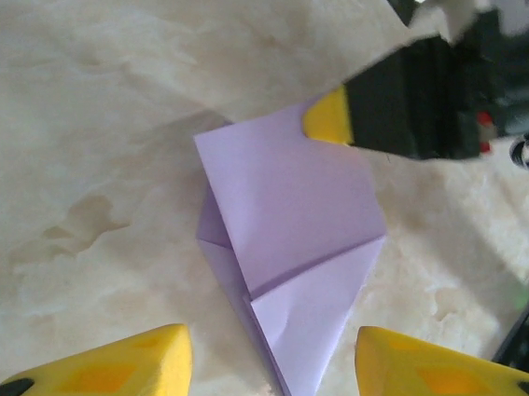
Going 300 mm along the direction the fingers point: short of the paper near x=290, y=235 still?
no
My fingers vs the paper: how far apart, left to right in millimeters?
10 to the right
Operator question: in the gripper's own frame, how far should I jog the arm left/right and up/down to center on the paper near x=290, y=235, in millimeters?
10 to the right, 43 down
